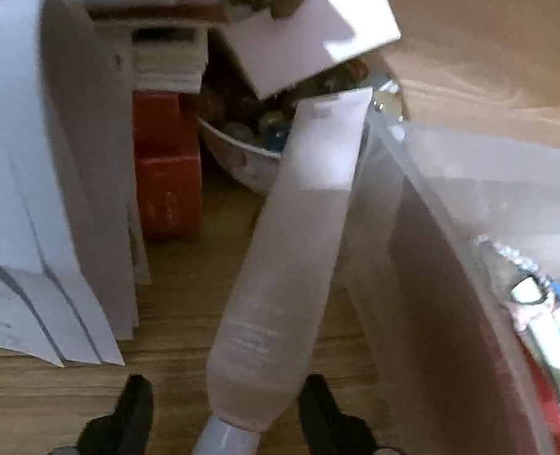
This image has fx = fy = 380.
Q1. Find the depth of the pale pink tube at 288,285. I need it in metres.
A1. 0.105

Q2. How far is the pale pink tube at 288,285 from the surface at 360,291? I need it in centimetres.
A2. 6.2

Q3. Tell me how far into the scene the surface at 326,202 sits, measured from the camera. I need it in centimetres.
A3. 11.6

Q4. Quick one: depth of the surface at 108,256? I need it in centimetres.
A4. 9.9

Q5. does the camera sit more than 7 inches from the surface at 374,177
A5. Nope

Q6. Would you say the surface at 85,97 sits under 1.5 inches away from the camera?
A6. Nope

